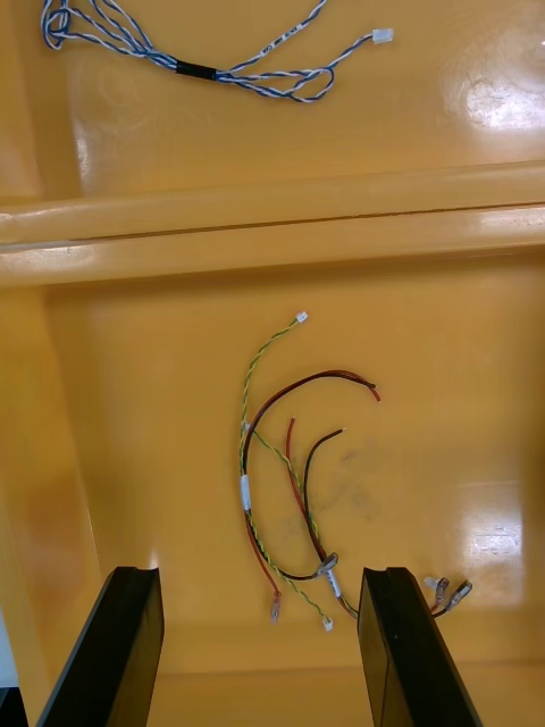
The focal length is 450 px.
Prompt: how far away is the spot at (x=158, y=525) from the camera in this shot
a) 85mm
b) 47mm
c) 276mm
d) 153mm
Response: c) 276mm

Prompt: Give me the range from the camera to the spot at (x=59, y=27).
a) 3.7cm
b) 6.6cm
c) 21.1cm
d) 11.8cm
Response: c) 21.1cm

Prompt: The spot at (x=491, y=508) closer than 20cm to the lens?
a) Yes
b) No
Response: b) No

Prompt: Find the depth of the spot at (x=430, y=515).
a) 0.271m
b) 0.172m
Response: a) 0.271m

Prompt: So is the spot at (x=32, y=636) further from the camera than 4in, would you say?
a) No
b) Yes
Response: b) Yes

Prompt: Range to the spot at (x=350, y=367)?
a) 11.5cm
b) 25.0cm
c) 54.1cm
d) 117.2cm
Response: b) 25.0cm

